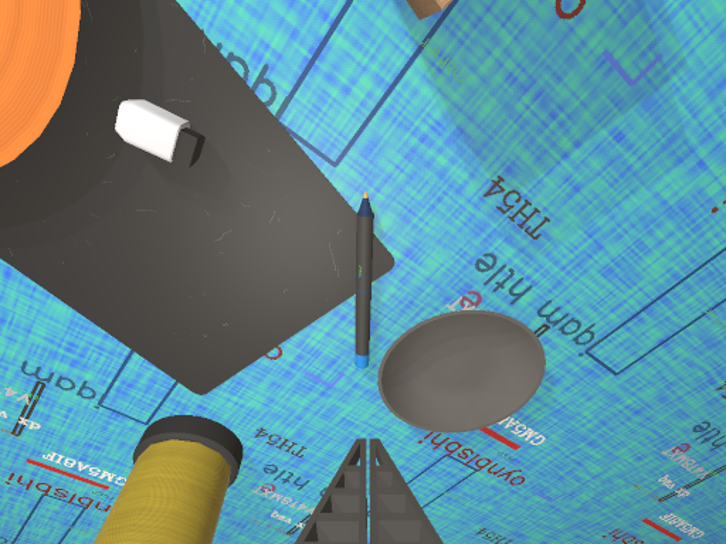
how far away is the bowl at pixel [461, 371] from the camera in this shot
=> 31.1 centimeters
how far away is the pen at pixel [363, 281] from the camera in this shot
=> 25.9 centimeters
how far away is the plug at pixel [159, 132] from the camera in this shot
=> 20.3 centimeters
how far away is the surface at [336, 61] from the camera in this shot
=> 20.5 centimeters
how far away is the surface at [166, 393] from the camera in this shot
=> 32.3 centimeters
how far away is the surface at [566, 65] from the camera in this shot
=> 20.8 centimeters
